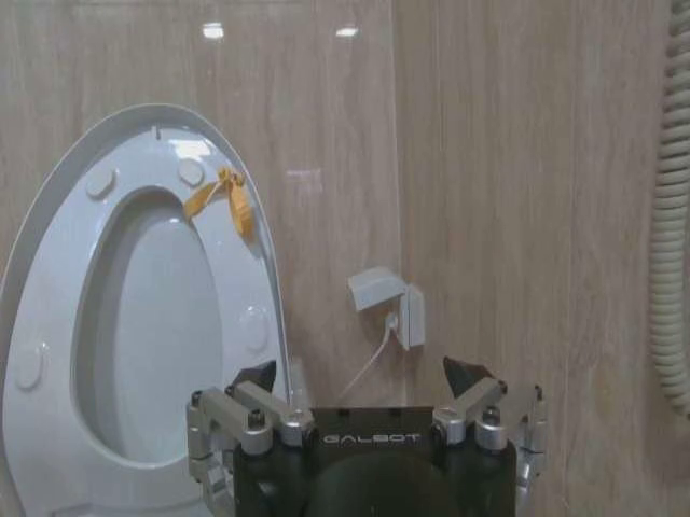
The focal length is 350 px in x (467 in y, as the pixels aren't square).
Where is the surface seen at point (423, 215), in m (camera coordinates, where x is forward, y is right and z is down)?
(0.694, 0.149, -0.074)

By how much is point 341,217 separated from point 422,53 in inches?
12.34

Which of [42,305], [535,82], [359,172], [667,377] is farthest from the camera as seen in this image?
[359,172]

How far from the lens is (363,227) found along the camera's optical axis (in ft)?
2.720

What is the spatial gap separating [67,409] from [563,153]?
0.654 m

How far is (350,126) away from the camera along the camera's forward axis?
0.816m

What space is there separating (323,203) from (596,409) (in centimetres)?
61.0

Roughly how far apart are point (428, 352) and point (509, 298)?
0.264m

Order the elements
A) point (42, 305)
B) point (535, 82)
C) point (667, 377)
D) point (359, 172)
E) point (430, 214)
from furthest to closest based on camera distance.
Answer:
1. point (359, 172)
2. point (430, 214)
3. point (42, 305)
4. point (535, 82)
5. point (667, 377)

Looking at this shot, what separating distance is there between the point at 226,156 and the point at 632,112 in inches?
19.95

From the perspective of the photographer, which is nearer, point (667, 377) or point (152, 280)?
point (667, 377)

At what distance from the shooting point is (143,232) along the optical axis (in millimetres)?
557

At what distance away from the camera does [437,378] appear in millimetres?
676

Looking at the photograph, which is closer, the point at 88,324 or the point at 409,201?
the point at 88,324

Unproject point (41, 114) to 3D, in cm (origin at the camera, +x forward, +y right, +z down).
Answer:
(74.6, -65.7, -24.3)

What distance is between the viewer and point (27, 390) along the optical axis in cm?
46.2

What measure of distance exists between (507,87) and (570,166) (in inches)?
4.95

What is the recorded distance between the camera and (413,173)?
732mm

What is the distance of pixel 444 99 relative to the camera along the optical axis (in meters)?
0.582

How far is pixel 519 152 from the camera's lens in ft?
1.374

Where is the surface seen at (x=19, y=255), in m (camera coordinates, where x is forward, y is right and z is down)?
(0.510, -0.481, -0.011)

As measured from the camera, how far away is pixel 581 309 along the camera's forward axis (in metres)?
0.345

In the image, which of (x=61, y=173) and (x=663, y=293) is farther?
(x=61, y=173)
